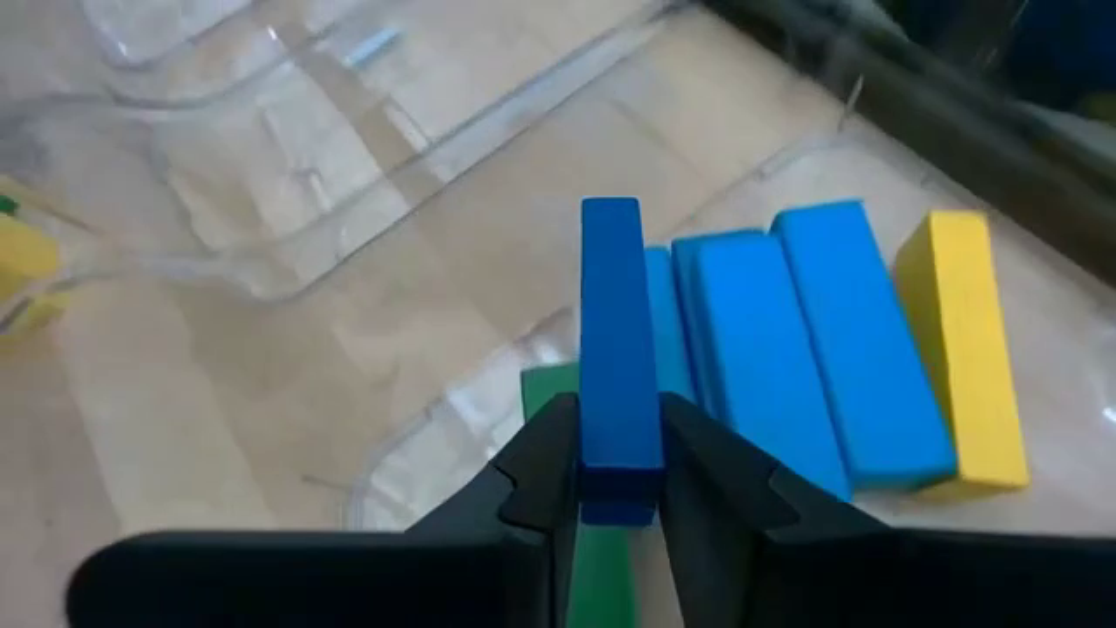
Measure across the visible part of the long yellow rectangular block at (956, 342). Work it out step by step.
Physical size ≈ 7.9 cm
Edges: (934, 209), (981, 493)
Size in pixels = √((981 − 934)² + (493 − 209)²) = 288 px
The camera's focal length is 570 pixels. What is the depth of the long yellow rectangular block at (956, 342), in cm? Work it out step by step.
Depth = focal length × physical size / size in pixels = 570 × 7.9 / 288 = 15.6 cm
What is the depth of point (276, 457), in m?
0.193
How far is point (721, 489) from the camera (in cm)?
6.9
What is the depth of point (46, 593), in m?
0.185
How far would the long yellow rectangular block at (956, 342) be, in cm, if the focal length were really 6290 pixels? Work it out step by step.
Depth = focal length × physical size / size in pixels = 6290 × 7.9 / 288 = 172.5 cm
